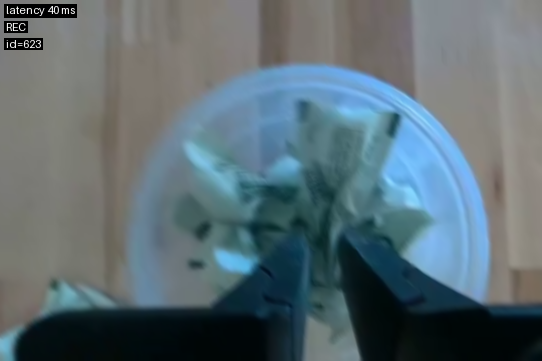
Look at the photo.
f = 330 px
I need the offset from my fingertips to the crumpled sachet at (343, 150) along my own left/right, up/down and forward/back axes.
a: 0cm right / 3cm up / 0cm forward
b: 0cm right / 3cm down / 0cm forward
a
